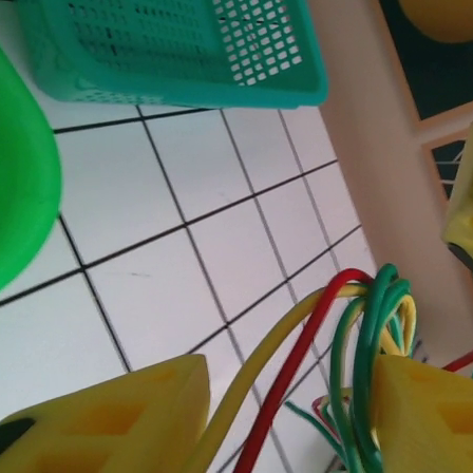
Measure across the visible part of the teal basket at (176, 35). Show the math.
Physical span ≈ 24.6 cm
Opposite edges: (25, 36), (315, 36)
Span in the image = 315 − 25 = 290 px
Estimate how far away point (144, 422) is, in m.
0.064
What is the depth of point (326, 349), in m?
0.489
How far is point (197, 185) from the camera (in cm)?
39.5
